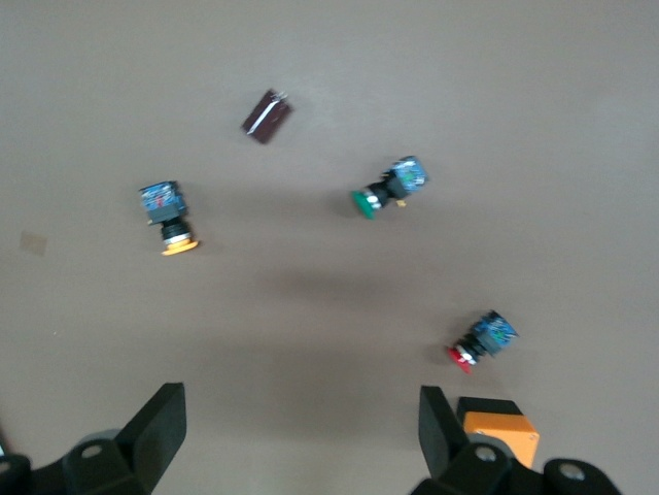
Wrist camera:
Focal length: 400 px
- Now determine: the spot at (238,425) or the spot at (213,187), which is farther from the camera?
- The spot at (238,425)
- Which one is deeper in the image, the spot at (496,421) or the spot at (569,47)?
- The spot at (496,421)
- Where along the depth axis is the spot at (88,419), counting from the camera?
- 529 mm
